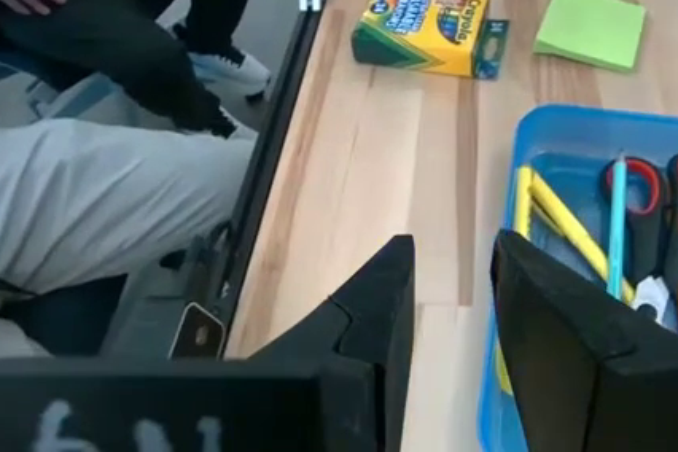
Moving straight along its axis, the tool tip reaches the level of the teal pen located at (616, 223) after 179 mm.
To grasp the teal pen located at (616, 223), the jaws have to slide right.
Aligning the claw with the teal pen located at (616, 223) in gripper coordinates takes 115 mm to the right and 82 mm down.
